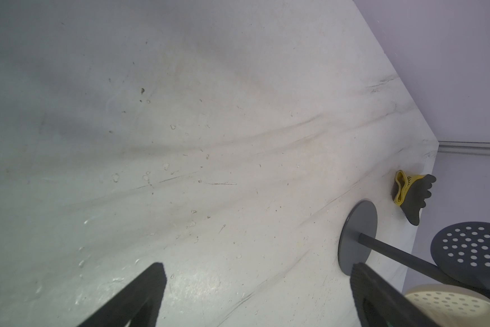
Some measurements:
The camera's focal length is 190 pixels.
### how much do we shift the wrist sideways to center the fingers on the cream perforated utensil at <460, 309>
It comes to 27 cm to the right.

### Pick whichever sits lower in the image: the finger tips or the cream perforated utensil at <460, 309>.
In the image, the cream perforated utensil at <460, 309> appears lower than the finger tips.

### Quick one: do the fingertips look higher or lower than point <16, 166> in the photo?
The fingertips are lower in the photo.

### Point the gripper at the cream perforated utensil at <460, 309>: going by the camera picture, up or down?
Down, toward the cream perforated utensil at <460, 309>.

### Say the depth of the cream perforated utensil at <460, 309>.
I'd estimate 26 cm.

